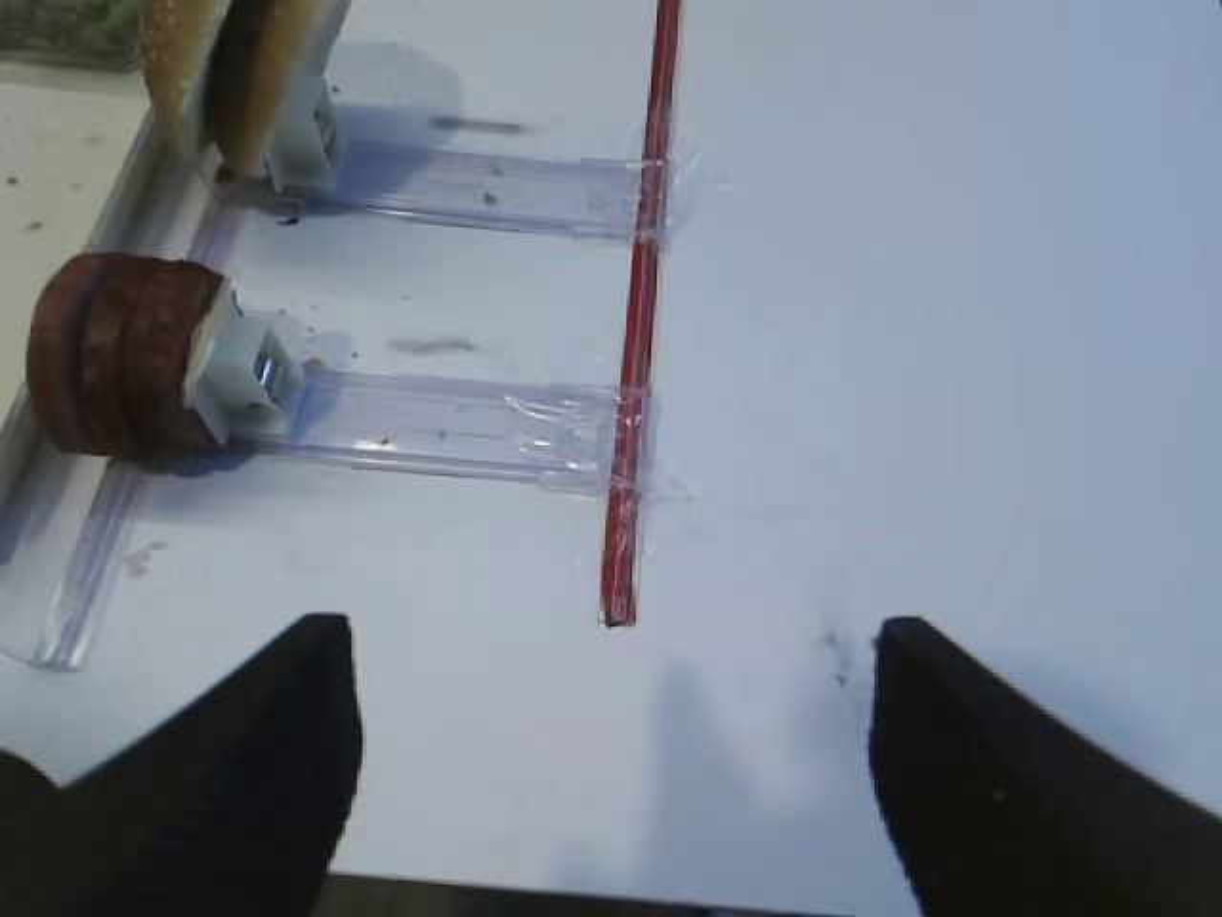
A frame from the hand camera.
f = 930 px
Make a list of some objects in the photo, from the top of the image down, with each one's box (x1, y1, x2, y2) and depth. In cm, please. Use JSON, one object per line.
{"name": "red strip", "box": [601, 0, 682, 627], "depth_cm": 29.8}
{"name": "toy burger bun", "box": [141, 0, 351, 187], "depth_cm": 29.9}
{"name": "clear plastic rail", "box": [216, 141, 659, 243], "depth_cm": 37.7}
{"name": "brown toy burger patty", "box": [27, 252, 223, 460], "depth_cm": 26.8}

